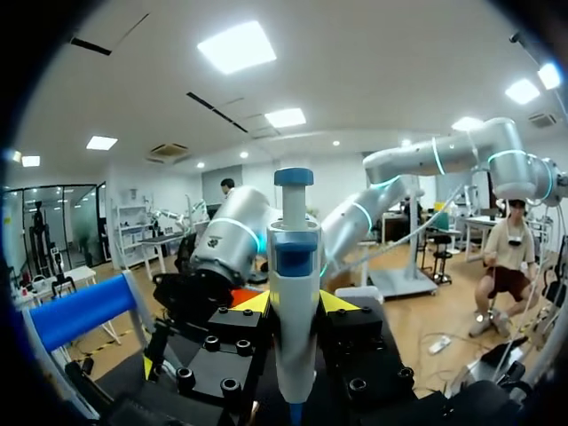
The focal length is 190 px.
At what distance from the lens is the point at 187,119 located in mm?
2283

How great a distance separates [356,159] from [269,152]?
8.070ft

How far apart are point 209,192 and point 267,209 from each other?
644.1cm

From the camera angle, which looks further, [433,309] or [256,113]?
[256,113]

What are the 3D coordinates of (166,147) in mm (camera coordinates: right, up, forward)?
(-2701, 1587, 3117)

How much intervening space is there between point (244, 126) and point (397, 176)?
3.30 m

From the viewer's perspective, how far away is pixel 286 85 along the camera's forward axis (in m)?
1.92

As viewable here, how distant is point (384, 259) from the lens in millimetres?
3271

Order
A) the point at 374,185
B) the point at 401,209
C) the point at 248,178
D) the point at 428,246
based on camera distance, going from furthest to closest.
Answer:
the point at 248,178 > the point at 401,209 > the point at 428,246 > the point at 374,185

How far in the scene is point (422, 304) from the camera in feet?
5.17

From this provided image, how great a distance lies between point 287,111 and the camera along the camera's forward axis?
2596mm

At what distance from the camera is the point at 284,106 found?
2.49 m

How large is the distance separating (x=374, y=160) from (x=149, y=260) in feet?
17.44

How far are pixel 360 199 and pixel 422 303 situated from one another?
77.61 inches

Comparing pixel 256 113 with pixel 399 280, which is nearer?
pixel 399 280

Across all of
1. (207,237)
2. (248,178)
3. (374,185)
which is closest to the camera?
(207,237)

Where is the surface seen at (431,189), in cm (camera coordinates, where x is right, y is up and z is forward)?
(424.5, 100.5, 458.9)

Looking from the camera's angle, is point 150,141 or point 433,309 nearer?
point 433,309

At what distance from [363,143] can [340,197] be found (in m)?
1.67

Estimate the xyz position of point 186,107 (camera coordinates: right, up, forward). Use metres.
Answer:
(-1.479, 1.590, 1.951)

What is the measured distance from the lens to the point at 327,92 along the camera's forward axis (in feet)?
6.97

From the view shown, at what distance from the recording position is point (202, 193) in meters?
6.08

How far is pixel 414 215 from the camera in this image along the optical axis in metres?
1.98
